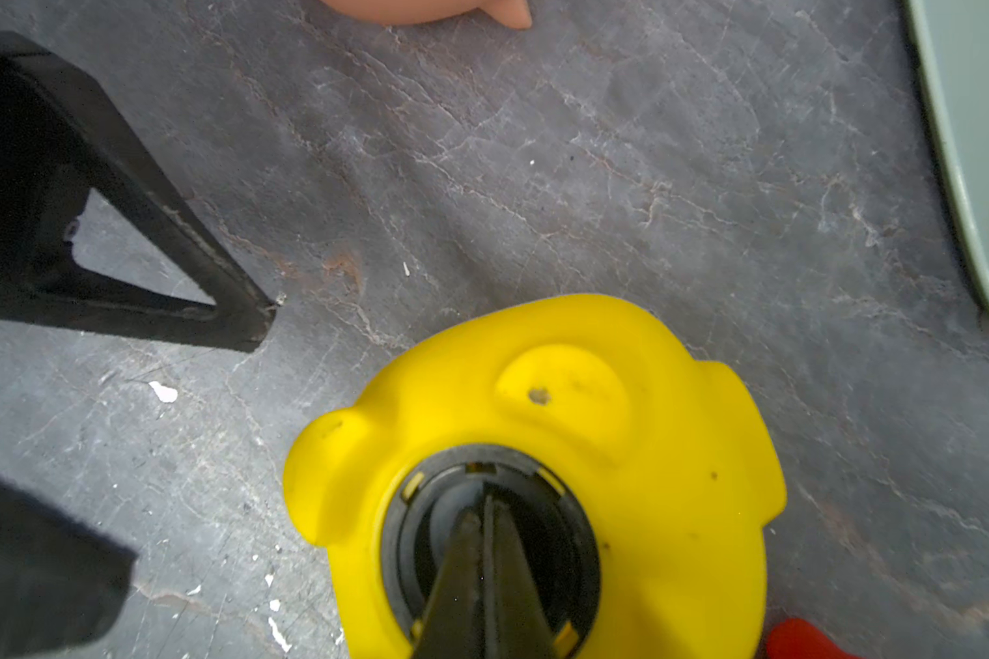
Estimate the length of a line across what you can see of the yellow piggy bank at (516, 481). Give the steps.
Real size: about 11.6 cm
Edge pixels: (282, 481), (784, 481)
Size in the image = 784 - 282 = 502 px
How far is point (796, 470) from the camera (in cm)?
19.4
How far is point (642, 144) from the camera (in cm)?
20.3
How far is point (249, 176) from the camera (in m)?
0.185
